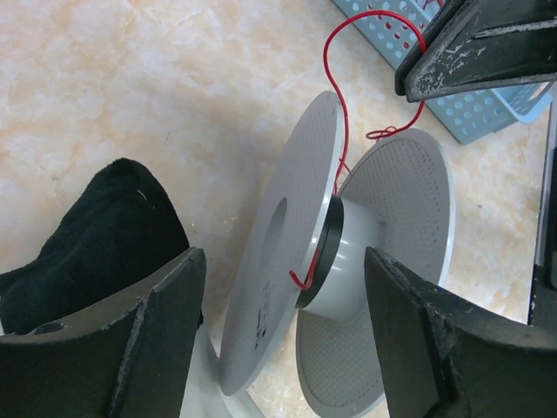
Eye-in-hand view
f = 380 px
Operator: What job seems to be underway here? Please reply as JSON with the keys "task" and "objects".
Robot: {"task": "handling red wire on a spool, perhaps winding or unwinding it", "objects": ["spool", "red wire"]}
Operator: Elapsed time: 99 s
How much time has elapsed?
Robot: 99 seconds
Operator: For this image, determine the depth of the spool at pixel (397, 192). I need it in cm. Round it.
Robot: 23 cm
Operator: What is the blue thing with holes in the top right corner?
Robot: A plastic basket
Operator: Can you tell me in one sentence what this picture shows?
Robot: Dark gripper fingers surround a grey spool with red wire on a pale mottled surface, with a black cloth-like item to the left and a blue perforated basket at the top right.
